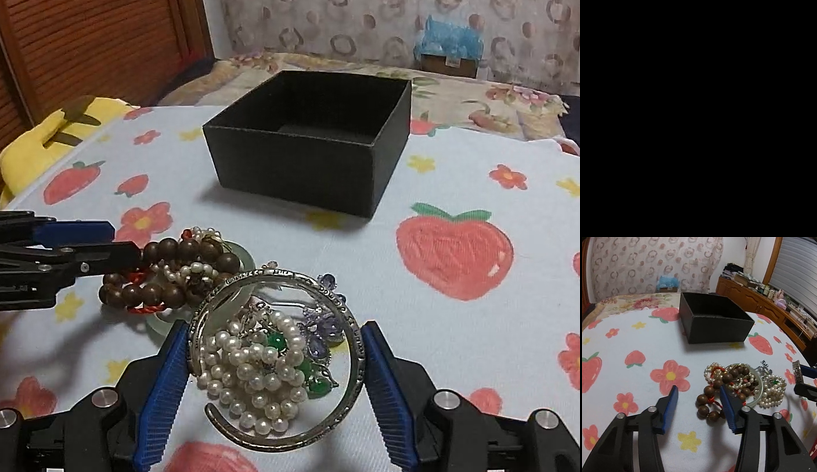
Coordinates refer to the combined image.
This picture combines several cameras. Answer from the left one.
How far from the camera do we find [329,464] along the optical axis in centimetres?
13.0

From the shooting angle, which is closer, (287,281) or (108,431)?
(108,431)

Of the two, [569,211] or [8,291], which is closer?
[8,291]

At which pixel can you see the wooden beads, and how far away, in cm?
(161, 278), 20.2 cm

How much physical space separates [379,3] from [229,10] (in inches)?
38.15

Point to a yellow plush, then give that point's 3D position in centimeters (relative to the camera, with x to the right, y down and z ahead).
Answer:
(63,127), at (-48.9, -23.8, 63.9)

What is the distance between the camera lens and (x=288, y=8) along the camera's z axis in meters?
1.86

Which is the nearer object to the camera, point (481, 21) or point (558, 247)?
point (558, 247)

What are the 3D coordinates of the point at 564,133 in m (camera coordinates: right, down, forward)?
(0.854, -0.319, 0.833)

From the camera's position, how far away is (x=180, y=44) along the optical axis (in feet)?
4.01

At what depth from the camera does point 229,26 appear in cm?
207.8

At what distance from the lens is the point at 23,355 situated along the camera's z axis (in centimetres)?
18.2

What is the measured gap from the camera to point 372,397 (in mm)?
99

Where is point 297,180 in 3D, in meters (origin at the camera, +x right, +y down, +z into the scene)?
(0.005, -0.038, 0.244)

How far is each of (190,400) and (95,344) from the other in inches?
2.96

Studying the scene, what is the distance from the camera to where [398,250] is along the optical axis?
0.706ft

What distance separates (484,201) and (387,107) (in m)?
0.12

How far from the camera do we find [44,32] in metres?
0.68

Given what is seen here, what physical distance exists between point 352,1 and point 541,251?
2.03 metres

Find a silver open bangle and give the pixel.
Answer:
(277,360)
